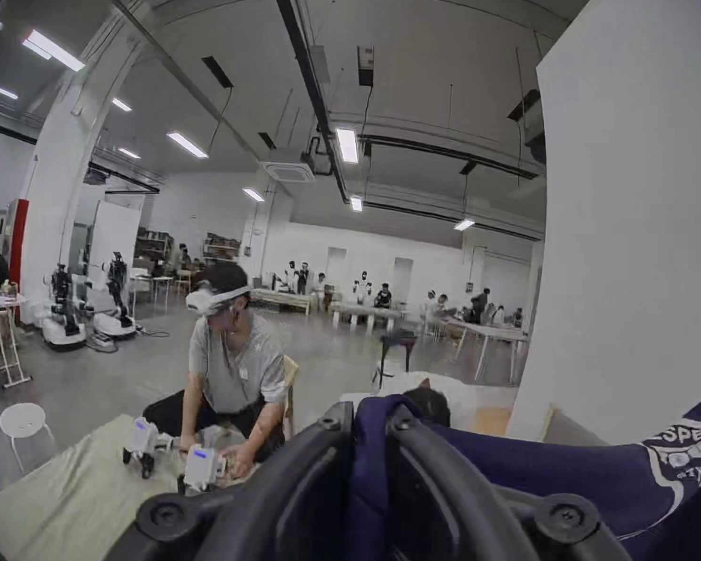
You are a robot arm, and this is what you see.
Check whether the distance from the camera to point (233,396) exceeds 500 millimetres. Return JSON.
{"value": true}
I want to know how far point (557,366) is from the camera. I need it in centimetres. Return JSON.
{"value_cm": 99.7}
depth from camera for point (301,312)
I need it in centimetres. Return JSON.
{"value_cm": 816.5}
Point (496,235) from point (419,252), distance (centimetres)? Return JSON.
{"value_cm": 303.2}
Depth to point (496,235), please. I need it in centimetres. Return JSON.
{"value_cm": 879.6}
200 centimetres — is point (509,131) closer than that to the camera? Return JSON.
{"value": false}
